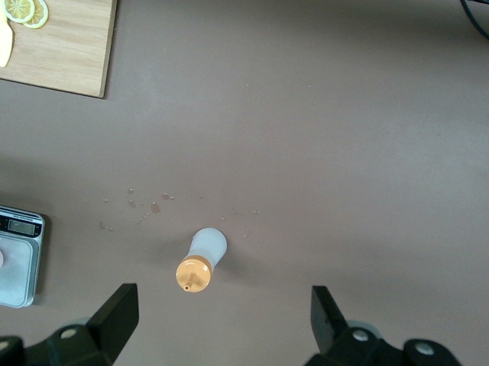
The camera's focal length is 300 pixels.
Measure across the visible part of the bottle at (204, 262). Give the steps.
True span ≈ 4.7 cm
Endpoints: (188, 253), (214, 267)
Apparent span = √((214 - 188)² + (267 - 253)²) = 30 px
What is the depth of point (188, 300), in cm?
62.2
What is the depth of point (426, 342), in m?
0.097
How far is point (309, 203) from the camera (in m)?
0.590
